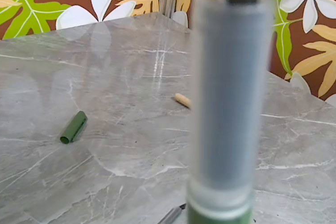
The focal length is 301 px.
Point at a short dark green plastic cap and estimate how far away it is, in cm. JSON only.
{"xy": [73, 127], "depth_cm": 40.8}
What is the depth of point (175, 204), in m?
0.361
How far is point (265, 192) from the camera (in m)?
0.410
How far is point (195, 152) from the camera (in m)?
0.054
